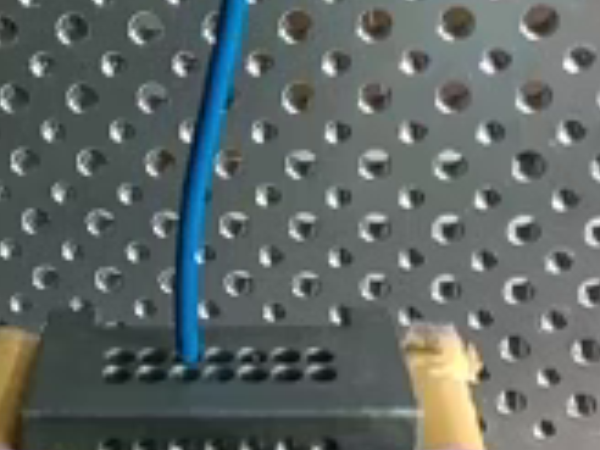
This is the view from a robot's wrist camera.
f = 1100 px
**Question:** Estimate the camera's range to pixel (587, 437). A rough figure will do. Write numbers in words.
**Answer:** thirty-four centimetres

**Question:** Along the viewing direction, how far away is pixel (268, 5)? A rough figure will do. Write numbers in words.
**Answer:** twenty-eight centimetres

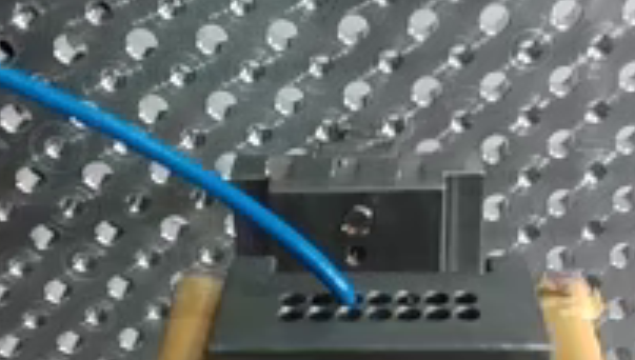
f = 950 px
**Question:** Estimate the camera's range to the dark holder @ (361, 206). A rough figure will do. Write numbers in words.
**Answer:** seventeen centimetres

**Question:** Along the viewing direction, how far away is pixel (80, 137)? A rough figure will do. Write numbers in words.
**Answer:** thirty centimetres

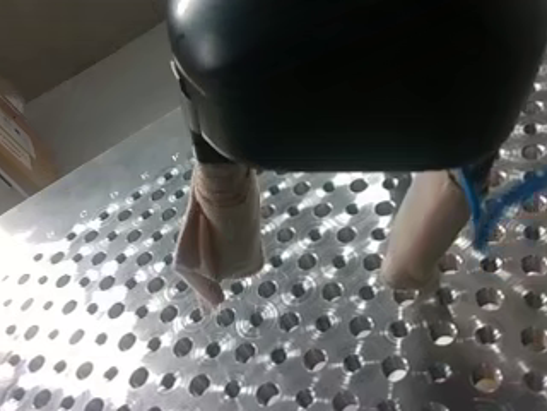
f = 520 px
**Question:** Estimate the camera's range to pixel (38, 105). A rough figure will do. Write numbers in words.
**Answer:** two hundred twelve centimetres

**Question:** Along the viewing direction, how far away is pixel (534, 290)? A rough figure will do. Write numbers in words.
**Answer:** seventeen centimetres

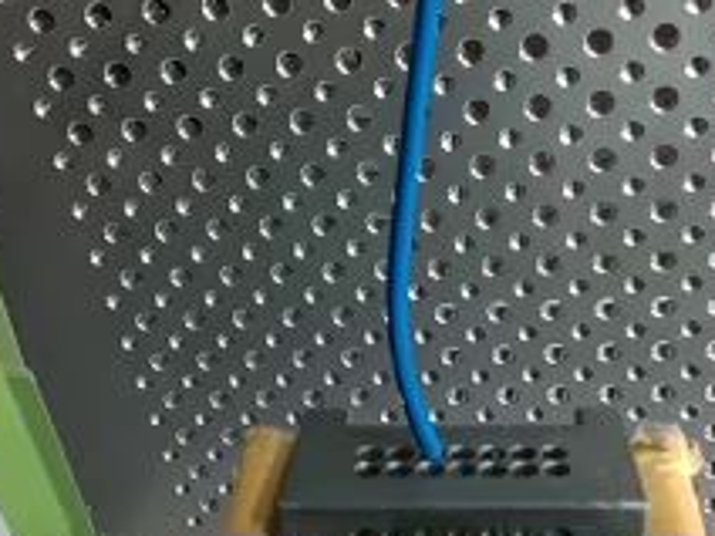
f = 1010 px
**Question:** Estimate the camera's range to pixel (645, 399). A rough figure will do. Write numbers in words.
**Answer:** thirty-eight centimetres

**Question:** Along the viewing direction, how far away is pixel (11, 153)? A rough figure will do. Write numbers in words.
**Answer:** thirty-seven centimetres

